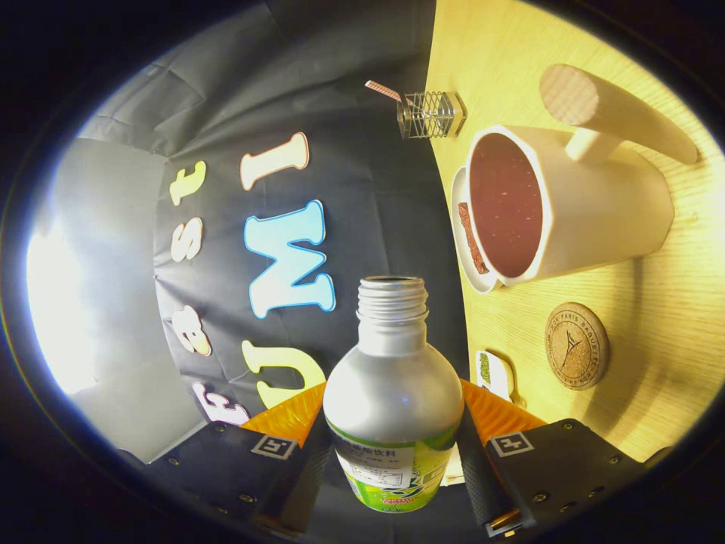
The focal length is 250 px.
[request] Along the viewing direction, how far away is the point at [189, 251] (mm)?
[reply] Approx. 758 mm.
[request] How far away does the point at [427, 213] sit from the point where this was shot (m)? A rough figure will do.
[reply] Approx. 0.61 m.
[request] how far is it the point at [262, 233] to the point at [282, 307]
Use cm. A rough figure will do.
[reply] Approx. 26 cm.
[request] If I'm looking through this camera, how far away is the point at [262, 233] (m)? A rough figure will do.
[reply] Approx. 0.69 m.
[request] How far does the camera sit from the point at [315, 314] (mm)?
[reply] Approx. 667 mm.
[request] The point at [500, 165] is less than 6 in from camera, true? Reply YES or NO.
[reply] YES.
